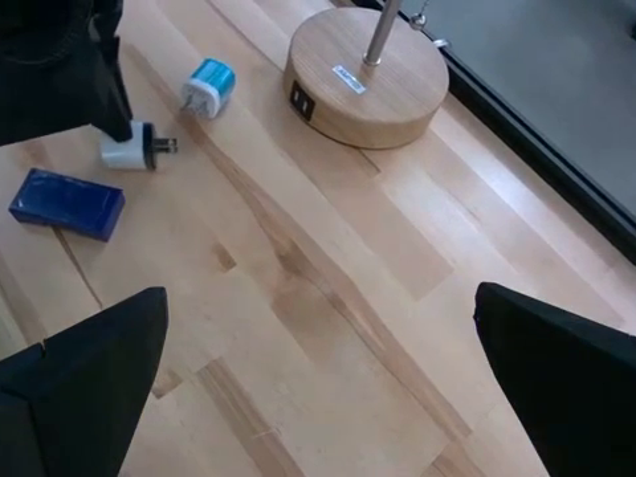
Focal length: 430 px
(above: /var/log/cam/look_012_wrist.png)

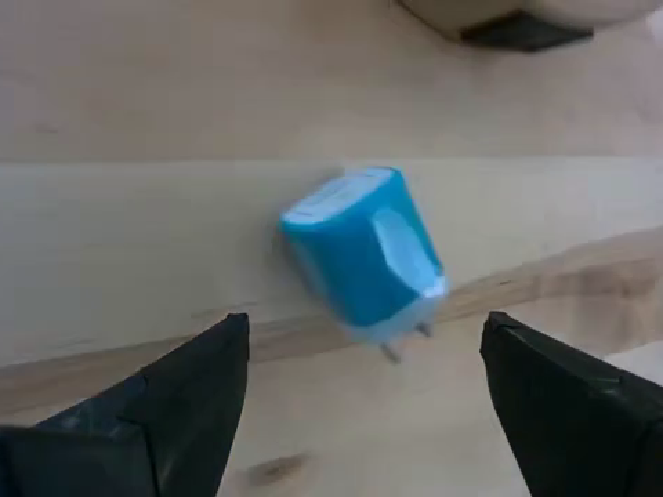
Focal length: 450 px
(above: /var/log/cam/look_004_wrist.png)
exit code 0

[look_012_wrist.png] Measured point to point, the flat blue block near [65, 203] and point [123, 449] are 232 millimeters apart.
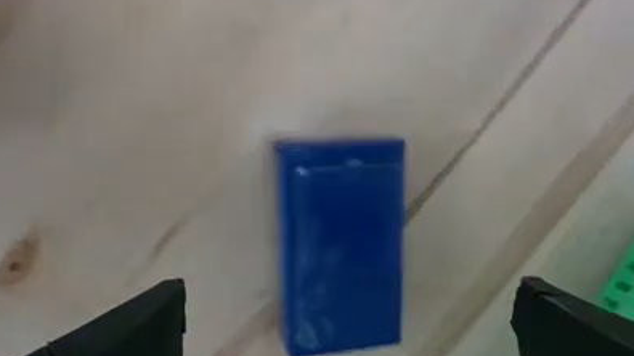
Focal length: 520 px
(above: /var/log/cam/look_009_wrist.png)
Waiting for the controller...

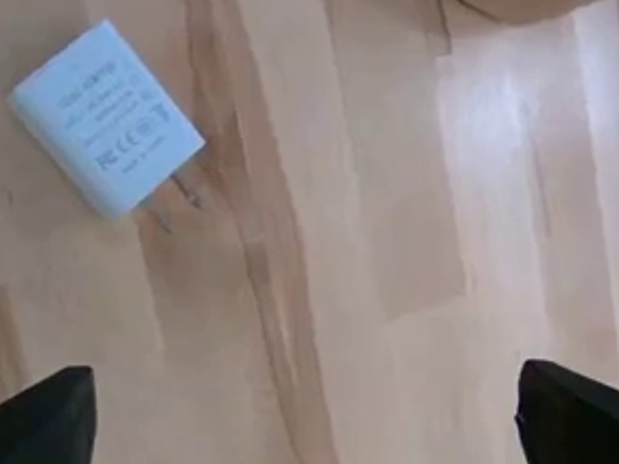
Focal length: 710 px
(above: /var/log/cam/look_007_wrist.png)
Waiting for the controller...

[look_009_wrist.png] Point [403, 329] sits 167 millimeters from the camera.
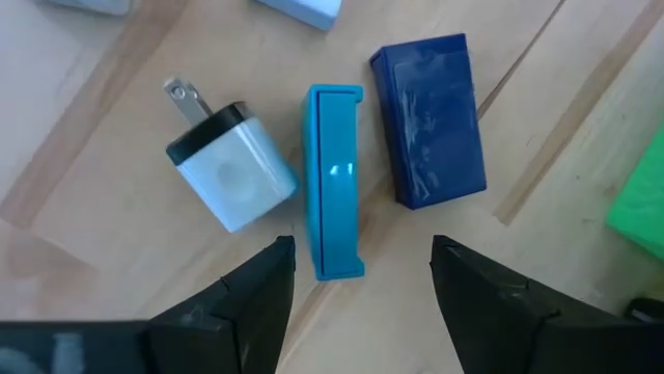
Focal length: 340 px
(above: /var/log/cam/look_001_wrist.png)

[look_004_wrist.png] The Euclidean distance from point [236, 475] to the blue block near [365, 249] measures 78 millimeters.
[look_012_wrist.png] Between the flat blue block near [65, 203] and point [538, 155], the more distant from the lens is point [538, 155].
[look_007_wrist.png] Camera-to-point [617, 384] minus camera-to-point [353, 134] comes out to 76 millimeters.
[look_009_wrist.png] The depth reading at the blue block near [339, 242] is 141 millimeters.
